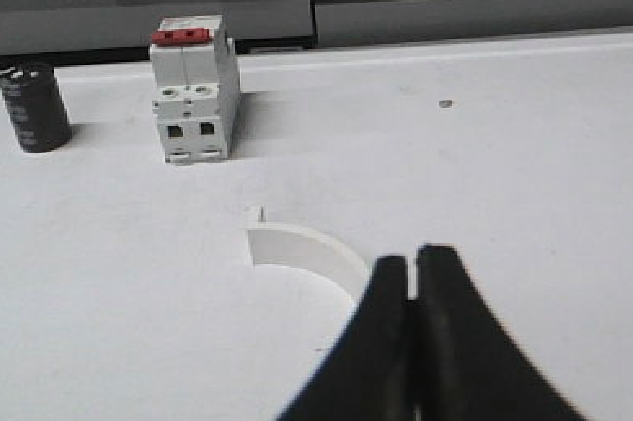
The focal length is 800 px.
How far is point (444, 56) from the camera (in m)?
0.569
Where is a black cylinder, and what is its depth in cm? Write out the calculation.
Pixel: (26, 87)
Edges: (20, 64), (51, 148)
Span in pixels = √((51 - 20)² + (148 - 64)²) = 90 px
True span ≈ 5.2 cm
Depth = focal length · true span / span in pixels = 800 · 5.2 / 90 = 46.2 cm
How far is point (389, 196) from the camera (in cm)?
42.7
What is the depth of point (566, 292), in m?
0.360
